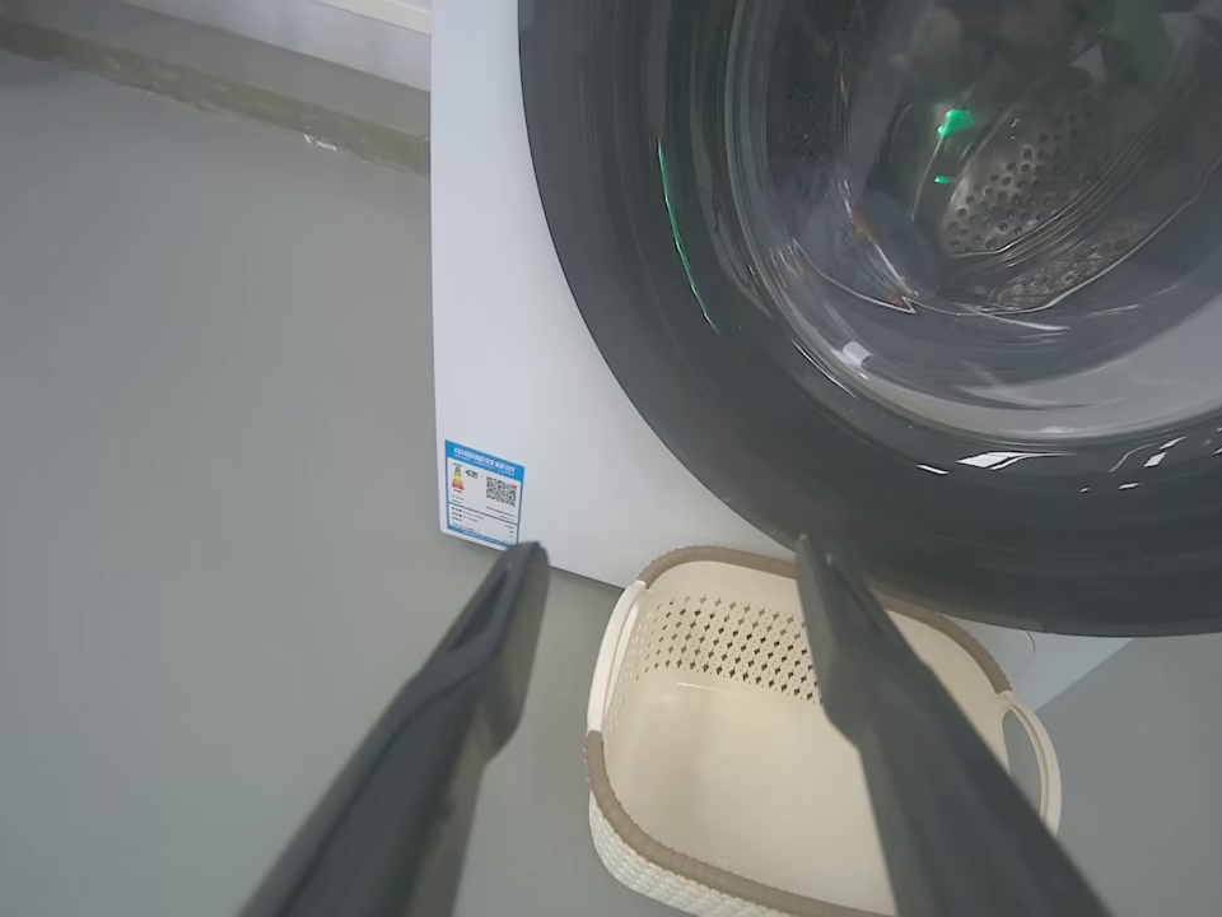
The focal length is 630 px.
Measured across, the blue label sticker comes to 6.4cm.
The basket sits 43.9cm from the camera.
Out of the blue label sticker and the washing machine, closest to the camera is the washing machine.
